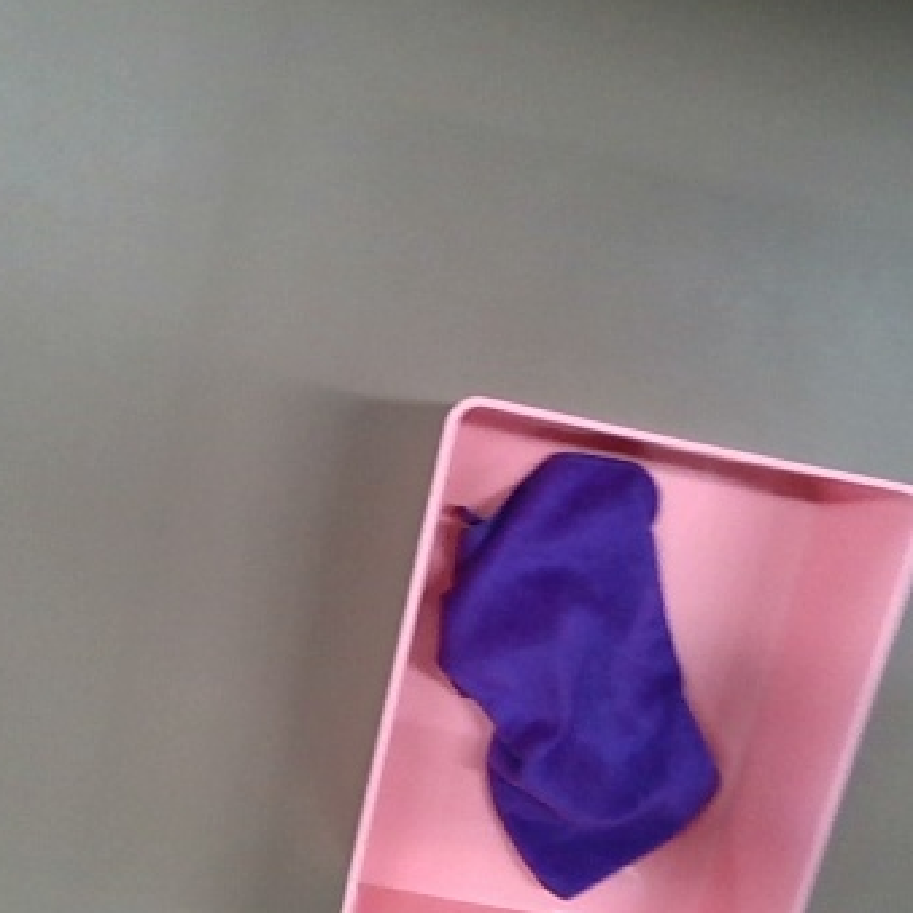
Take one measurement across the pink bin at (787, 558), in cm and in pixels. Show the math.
True size ~ 25.4 cm
Edge pixels: (388, 688), (844, 783)
Apparent size = sqrt((844 - 388)**2 + (783 - 688)**2) = 466 px
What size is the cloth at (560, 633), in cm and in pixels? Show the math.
True size ~ 24.7 cm
Edge pixels: (527, 477), (610, 870)
Apparent size = sqrt((610 - 527)**2 + (870 - 477)**2) = 402 px
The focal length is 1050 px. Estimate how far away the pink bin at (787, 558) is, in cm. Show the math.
Depth = focal length * true size / apparent size = 1050 * 25.4 / 466 = 57.2 cm
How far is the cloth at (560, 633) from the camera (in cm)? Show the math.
Depth = focal length * true size / apparent size = 1050 * 24.7 / 402 = 64.5 cm
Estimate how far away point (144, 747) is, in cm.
63.0
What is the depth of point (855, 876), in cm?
65.8
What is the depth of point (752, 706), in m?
0.632
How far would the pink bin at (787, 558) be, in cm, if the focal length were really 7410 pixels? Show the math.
Depth = focal length * true size / apparent size = 7410 * 25.4 / 466 = 403.9 cm
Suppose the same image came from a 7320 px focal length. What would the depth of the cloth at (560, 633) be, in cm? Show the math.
Depth = focal length * true size / apparent size = 7320 * 24.7 / 402 = 449.8 cm
